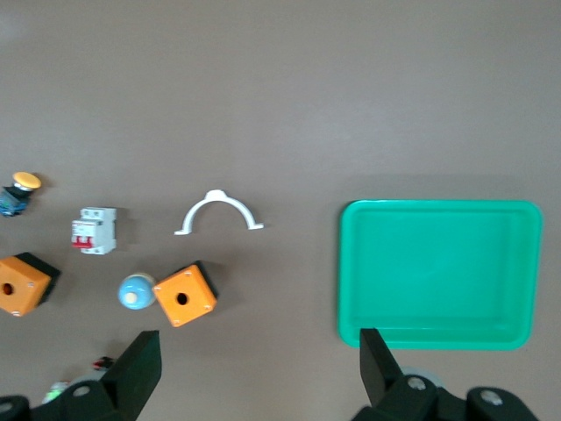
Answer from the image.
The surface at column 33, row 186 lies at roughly 58.3 centimeters from the camera.
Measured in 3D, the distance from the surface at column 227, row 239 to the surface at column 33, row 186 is 34.7 centimeters.
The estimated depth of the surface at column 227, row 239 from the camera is 60.6 centimeters.
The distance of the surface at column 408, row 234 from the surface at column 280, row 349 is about 31.4 centimeters.
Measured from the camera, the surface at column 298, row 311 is 62.0 centimeters away.
